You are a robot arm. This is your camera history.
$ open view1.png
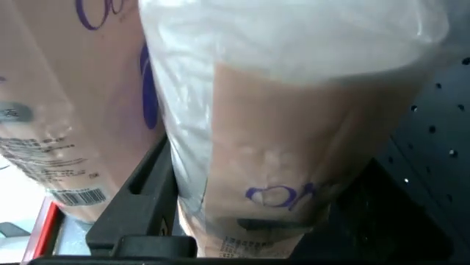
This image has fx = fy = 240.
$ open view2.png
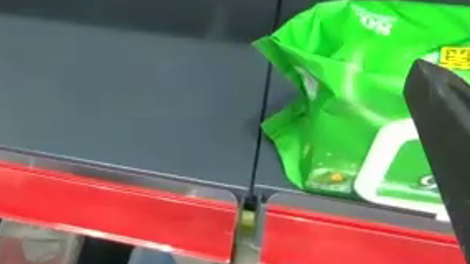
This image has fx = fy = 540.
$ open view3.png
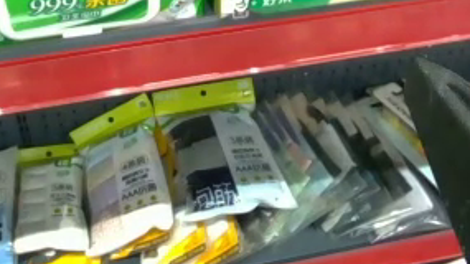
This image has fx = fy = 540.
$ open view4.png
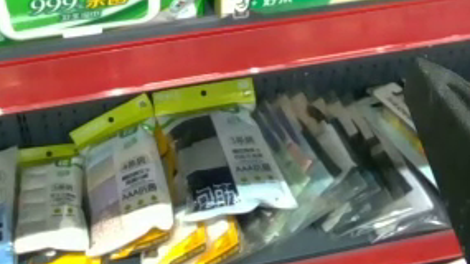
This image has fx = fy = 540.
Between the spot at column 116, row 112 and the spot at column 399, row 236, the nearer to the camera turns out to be the spot at column 116, row 112.
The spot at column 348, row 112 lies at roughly 1.10m from the camera.
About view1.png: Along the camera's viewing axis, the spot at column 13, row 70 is 0.08m out.
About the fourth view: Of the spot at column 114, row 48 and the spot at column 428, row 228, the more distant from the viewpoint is the spot at column 428, row 228.
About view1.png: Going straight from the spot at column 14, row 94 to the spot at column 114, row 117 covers 0.04m.
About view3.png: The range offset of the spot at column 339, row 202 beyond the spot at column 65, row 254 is 0.20m.
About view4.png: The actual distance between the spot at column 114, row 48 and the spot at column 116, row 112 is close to 0.47m.
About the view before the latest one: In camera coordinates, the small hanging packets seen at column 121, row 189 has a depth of 0.81m.
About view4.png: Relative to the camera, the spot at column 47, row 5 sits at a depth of 0.35m.
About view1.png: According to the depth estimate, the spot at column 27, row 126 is 0.10m from the camera.
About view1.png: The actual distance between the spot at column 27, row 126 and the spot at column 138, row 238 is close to 0.07m.
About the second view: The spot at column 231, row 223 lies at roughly 0.33m from the camera.
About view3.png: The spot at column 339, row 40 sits 0.48m from the camera.
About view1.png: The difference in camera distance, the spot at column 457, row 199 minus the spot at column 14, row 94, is 0.08m.
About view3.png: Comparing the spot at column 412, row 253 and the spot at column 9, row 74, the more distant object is the spot at column 412, row 253.
